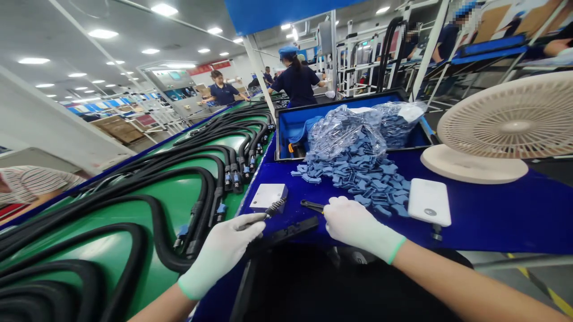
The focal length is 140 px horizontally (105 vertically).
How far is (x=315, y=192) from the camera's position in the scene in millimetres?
464

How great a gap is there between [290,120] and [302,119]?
0.075 metres

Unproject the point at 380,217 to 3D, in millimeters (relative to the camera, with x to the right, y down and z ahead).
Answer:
(225, 187, 352)

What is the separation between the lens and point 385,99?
712mm

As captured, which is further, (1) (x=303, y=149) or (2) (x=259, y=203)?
(1) (x=303, y=149)

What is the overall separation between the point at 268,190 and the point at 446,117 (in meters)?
0.523

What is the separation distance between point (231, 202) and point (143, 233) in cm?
35.3

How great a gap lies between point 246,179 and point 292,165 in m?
0.233

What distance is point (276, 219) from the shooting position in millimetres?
410

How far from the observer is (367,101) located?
73.7cm

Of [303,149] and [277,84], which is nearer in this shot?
[303,149]

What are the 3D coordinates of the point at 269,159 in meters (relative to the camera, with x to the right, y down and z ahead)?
(-0.114, -0.008, 0.747)

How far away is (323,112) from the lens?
0.799 meters

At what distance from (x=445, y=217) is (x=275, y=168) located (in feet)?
1.707

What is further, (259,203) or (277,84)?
(277,84)

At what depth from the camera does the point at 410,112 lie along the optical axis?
52.3 cm

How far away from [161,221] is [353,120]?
0.898 m

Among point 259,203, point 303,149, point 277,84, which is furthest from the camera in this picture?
point 277,84

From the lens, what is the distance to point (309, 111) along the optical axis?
2.619 ft

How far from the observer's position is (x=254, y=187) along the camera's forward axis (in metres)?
0.564

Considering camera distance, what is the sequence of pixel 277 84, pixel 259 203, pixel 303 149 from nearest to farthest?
pixel 259 203 < pixel 303 149 < pixel 277 84

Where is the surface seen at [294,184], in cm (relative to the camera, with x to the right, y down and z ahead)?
(1.4, 11.6, 51.4)

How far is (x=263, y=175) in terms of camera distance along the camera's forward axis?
603mm
